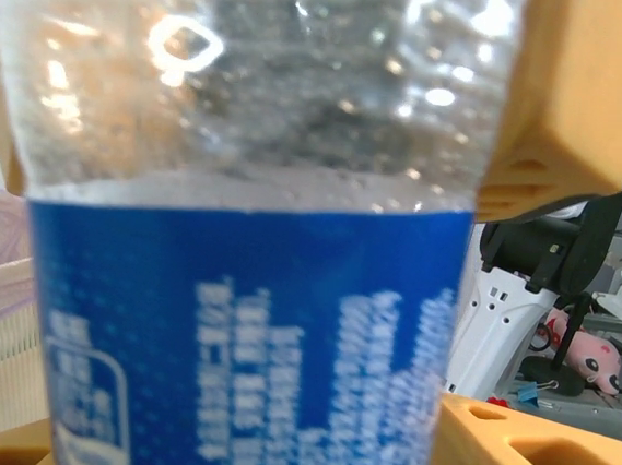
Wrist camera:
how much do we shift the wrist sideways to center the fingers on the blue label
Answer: Left 0.3 cm.
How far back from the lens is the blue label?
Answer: 4.8 cm.
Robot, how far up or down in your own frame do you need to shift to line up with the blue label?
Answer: Up 4.1 cm.
